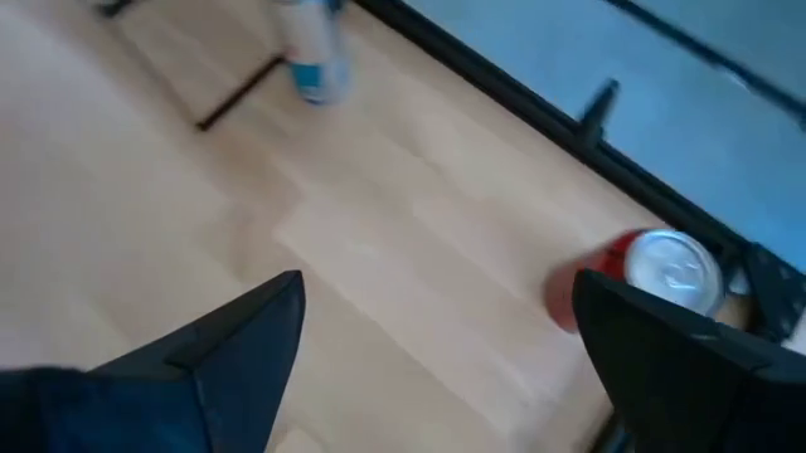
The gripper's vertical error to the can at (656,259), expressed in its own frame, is 1.9 in down.
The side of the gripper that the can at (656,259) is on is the right.
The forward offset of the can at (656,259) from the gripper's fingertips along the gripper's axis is 4.9 in.
